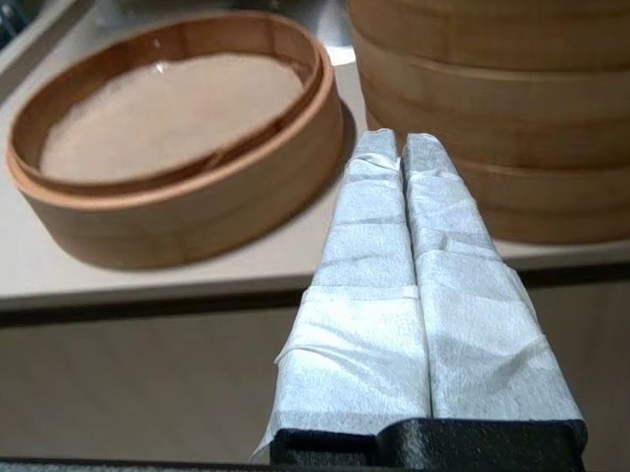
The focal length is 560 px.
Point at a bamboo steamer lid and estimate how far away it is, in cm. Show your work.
Pixel: (166, 216)
Edge pixels: (29, 203), (333, 81)
Size in the image = sqrt((333 - 29)**2 + (203 - 81)**2) = 328 px
Physical size ~ 23.3 cm
Depth = focal length * physical size / size in the image = 560 * 23.3 / 328 = 39.8 cm
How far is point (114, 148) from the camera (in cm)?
46.7
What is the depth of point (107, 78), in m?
0.54
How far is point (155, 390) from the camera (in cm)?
47.0
